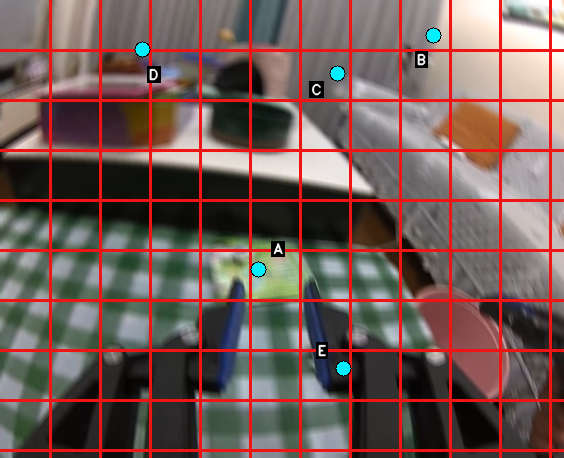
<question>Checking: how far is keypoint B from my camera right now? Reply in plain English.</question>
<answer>The z-distance from the camera to keypoint B is 1642 mm.</answer>
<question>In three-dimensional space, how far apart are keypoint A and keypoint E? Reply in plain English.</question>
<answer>A straight line from keypoint A to keypoint E would be 248 mm long.</answer>
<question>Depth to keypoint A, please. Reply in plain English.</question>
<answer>In camera coordinates, keypoint A has a depth of 312 mm.</answer>
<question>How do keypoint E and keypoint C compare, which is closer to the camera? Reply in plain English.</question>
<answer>Looking at keypoint E and keypoint C, the camera sits closer to keypoint E.</answer>
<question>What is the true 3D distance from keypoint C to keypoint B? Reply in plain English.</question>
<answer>The distance of keypoint C from keypoint B is about 1120 mm.</answer>
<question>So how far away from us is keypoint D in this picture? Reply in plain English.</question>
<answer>The z-distance from the camera to keypoint D is 1479 mm.</answer>
